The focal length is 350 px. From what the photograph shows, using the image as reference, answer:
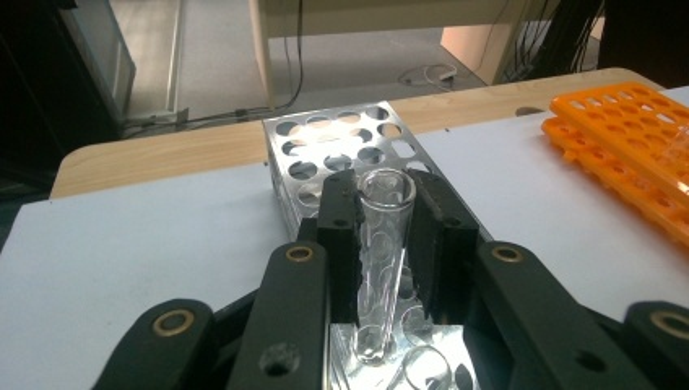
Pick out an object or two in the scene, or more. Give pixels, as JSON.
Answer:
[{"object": "clear glass test tube", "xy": [382, 244]}]

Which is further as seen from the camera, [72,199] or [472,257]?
[72,199]

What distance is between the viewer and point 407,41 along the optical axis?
221.2 cm

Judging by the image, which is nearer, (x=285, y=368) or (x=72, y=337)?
(x=285, y=368)

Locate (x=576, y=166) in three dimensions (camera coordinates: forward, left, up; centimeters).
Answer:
(35.4, -23.4, 2.9)

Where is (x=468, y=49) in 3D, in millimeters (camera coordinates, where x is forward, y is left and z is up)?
(1891, -670, 785)

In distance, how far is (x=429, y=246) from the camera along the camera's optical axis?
3.34 inches

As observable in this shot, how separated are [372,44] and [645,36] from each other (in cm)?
138.4

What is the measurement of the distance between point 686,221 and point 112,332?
42.8 cm

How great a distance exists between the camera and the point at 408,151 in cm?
24.4

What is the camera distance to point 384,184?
108 mm

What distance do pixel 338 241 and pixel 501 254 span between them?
3.5 centimetres

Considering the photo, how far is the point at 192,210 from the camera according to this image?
29.5cm

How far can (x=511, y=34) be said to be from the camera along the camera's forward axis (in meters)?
1.560

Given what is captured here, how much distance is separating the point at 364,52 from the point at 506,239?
1992 mm

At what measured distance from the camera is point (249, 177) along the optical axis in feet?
1.068

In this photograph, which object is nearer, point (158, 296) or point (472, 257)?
point (472, 257)

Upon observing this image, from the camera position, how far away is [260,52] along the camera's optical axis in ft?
4.973
